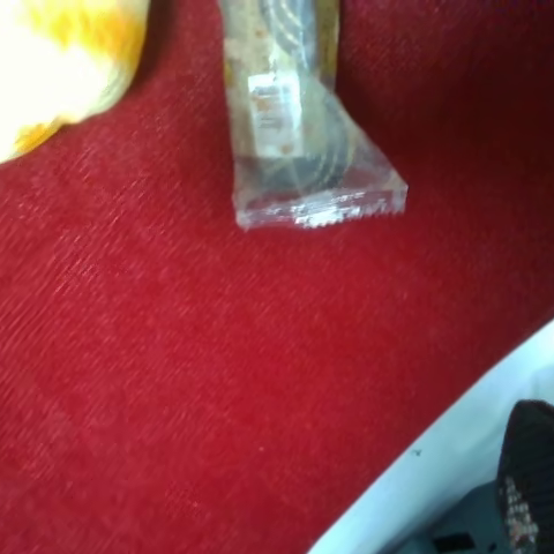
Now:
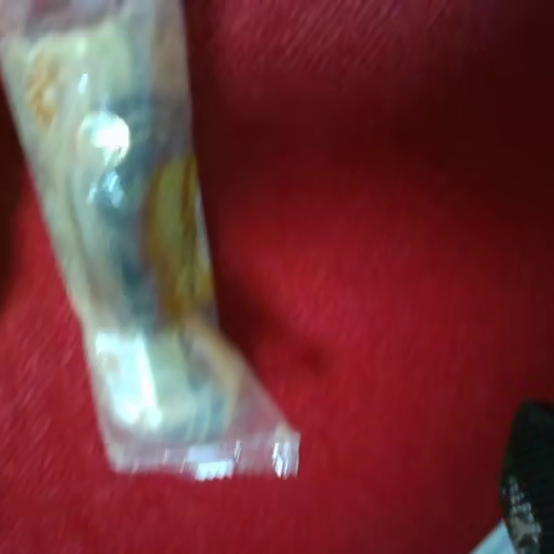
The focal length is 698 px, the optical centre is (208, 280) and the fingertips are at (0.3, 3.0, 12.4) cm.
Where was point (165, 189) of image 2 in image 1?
out of view
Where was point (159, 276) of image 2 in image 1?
[314, 20]
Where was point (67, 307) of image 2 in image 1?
[206, 74]
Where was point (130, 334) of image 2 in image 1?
[288, 62]
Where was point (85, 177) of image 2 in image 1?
out of view
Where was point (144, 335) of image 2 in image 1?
[299, 65]
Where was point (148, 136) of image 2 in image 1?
out of view
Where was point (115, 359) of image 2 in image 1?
[266, 95]
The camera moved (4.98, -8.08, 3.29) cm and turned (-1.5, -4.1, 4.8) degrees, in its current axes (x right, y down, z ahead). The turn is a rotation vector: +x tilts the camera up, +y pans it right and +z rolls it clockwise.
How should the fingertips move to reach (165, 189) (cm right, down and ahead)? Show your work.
Match in image 1: out of view, so can't triangulate
Estimated depth ≈ 15.9 cm
Right of the camera = (x − centre x) × depth ÷ focal length = (165 − 208) × 15.9 ÷ 698 = -1.0 cm
Down from the camera = (y − centre y) × depth ÷ focal length = (189 − 280) × 15.9 ÷ 698 = -2.1 cm
From the fingertips = (right, down, depth) − fingertips = (-1.0, -2.1, 15.9) − (0.3, 3.0, 12.4) = (-1.3, -5.1, 3.5) cm
Between the fingers? no
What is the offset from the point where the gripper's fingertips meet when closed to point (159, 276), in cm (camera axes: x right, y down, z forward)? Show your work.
Match in image 1: (314, 20)
Lens distortion: small
Corrected for the turn = (314, 20) rotated by (1.5, 4.1, -4.8) degrees = (344, -15)
Disparity in y = -15 − 276 = -291 px
Pixels from centre = -15 − 280 = -295 px
Depth = (focal length × move down − pixels from centre × move ahead) ÷ disparity = (698 × (-8.08) − (-295) × 3.29) ÷ (-291) = (-5639.84 − (-970.55)) ÷ (-291) = -4669.29 ÷ (-291) = 16.0 cm
Right of the camera = (x − centre x) × depth ÷ focal length = (159 − 208) × 16.0 ÷ 698 = -1.1 cm
Down from the camera = (y − centre y) × depth ÷ focal length = (276 − 280) × 16.0 ÷ 698 = -0.1 cm
From the fingertips = (right, down, depth) − fingertips = (-1.1, -0.1, 16.0) − (0.3, 3.0, 12.4) = (-1.4, -3.1, 3.6) cm
Between the fingers? no
